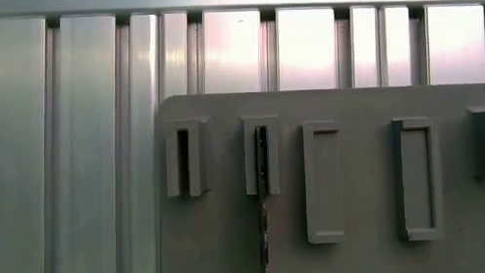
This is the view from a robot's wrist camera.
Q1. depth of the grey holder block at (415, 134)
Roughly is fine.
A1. I'd estimate 19 cm.

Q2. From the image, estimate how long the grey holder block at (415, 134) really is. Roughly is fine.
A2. Roughly 6 cm.

